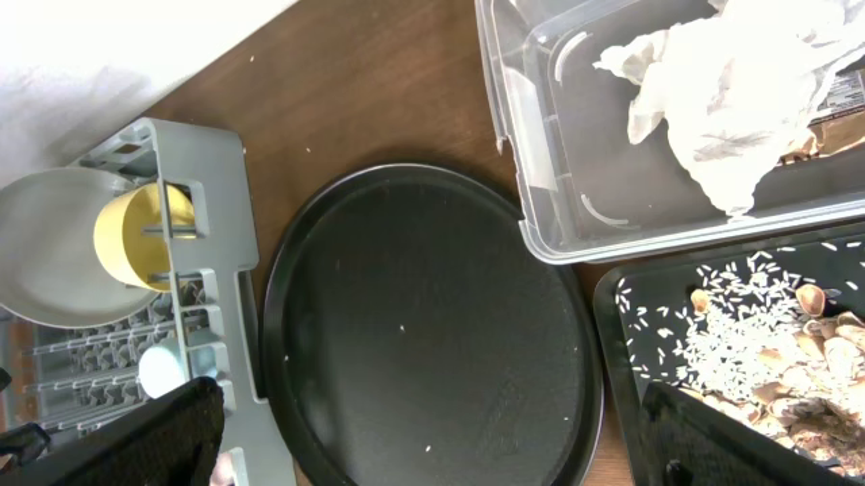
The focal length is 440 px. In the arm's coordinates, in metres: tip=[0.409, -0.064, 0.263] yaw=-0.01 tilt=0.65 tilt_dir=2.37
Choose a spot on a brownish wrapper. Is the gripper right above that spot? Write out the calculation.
Brownish wrapper: pixel (842, 128)
Going straight down, the gripper lands at: (600, 290)
Gap right in the picture ≈ 0.130 m
Gap up in the picture ≈ 0.100 m
Picture right, in the arm's axes = (cos(yaw), sin(yaw)) = (cos(-0.01), sin(-0.01)) = (1.000, -0.010)
Picture up, in the arm's axes = (-sin(yaw), cos(yaw)) = (0.010, 1.000)
Move = gap right × picture right + gap up × picture up = 0.130 × (1.000, -0.010) + 0.100 × (0.010, 1.000) = (0.131, 0.099) m
Target = tip + move = (0.409, -0.064) + (0.131, 0.099) = (0.540, 0.035) m
Length of the move = √(0.131² + 0.099²) = 0.164 m
Lined up (within 0.02 m)? 0.164 ≥ 0.02, so no
